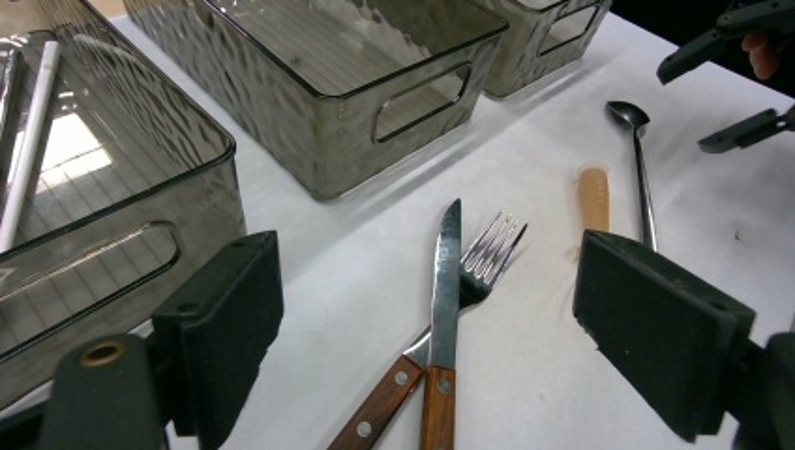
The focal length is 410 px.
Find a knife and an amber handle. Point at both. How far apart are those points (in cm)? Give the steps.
Knife: pixel (443, 332), depth ≈ 20.1 cm
Amber handle: pixel (439, 417), depth ≈ 17.4 cm
Gap in the image plane ≈ 3.0 cm
Depth gap = 20.1 - 17.4 = 2.7 cm
Distance = sqrt(gap in the image plane^2 + depth gap^2) = sqrt(3.0^2 + 2.7^2) = 4.0 cm
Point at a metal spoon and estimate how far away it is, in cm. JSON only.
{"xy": [627, 113], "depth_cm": 34.8}
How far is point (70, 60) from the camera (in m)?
0.280
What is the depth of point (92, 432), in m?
0.048
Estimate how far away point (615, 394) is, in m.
0.203
